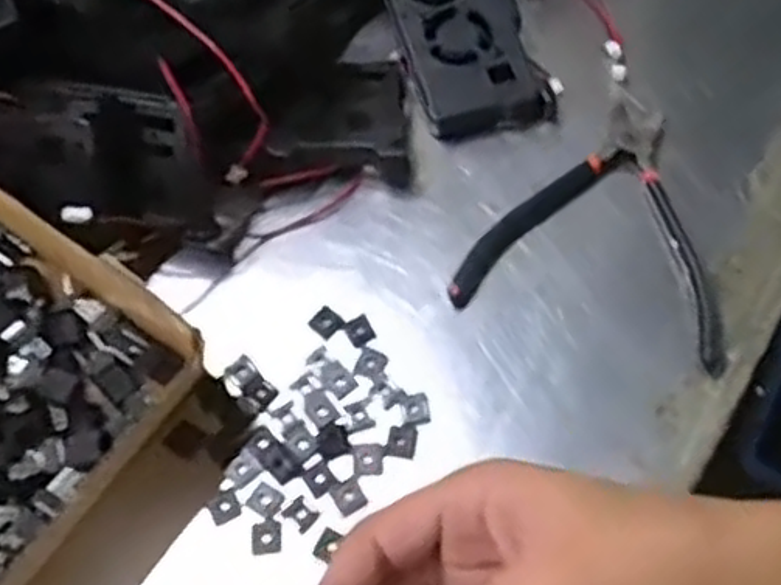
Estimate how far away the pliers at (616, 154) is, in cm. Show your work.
Opposite edges: (620, 91), (719, 375)
Physical size across the line of sight ≈ 15.0 cm
Apparent size = √((719 - 620)² + (375 - 91)²) = 301 px
Focal length ≈ 920 px
Distance = focal length × physical size / apparent size = 920 × 15.0 / 301 = 45.8 cm
